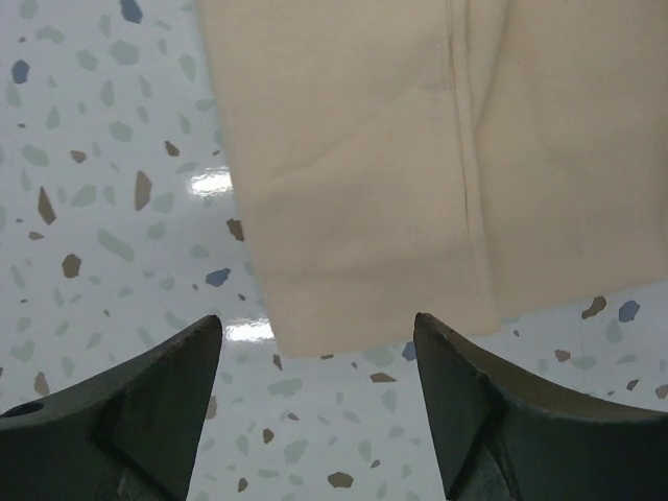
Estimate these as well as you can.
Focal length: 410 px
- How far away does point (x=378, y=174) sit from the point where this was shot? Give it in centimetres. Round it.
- 24 centimetres.
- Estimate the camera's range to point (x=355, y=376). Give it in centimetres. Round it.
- 29 centimetres.
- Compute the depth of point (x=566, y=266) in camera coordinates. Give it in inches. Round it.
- 10 inches.
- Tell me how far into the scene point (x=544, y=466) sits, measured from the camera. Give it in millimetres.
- 60 millimetres.
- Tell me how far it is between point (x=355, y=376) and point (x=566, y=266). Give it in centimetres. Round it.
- 16 centimetres.
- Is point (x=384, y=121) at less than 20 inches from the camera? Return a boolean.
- True
